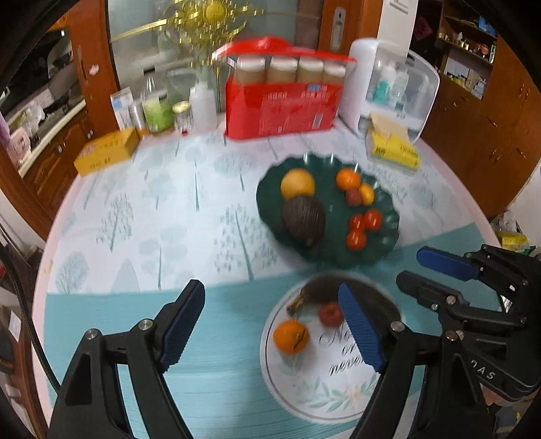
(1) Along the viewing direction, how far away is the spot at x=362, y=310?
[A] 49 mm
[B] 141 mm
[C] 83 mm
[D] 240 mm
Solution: C
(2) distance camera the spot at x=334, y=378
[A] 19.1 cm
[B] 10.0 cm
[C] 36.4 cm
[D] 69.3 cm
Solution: A
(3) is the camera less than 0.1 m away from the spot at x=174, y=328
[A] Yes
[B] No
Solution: A
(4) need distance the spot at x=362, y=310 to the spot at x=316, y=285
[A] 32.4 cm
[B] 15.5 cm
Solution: B
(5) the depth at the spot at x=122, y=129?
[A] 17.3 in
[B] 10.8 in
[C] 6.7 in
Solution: A
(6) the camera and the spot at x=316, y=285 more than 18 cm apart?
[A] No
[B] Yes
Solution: B
